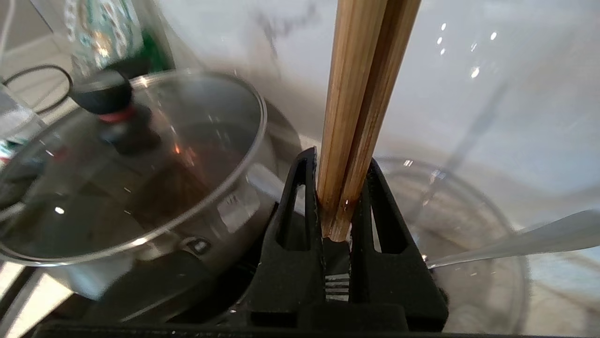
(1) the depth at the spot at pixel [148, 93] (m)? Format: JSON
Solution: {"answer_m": 0.359}
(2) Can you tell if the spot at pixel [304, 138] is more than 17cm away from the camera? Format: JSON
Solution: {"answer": true}
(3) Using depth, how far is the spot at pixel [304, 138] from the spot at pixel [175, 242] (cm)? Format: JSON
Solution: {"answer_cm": 21.3}
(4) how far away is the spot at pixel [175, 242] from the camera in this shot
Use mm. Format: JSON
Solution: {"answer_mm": 228}
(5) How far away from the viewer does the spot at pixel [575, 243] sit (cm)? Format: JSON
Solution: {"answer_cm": 25.0}
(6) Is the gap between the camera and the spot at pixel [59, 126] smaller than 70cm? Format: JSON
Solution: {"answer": true}
